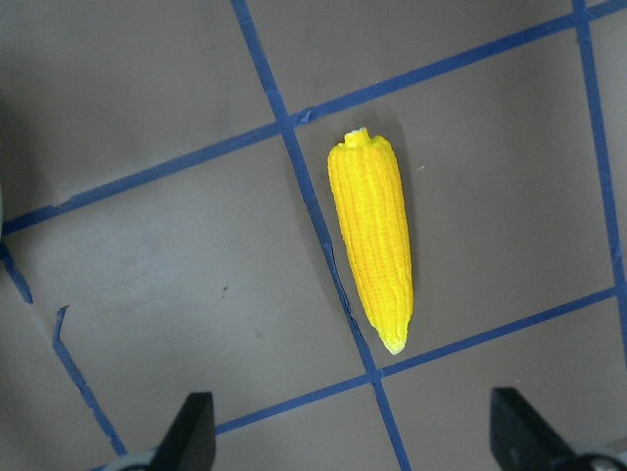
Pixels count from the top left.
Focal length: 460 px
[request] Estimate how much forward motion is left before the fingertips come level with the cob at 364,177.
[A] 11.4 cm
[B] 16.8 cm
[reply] B
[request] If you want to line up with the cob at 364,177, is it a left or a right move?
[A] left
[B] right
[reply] B
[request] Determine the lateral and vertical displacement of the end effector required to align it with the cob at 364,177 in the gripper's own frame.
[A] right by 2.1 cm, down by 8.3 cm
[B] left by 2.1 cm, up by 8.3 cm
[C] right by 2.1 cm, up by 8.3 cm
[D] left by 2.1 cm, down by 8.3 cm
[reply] C
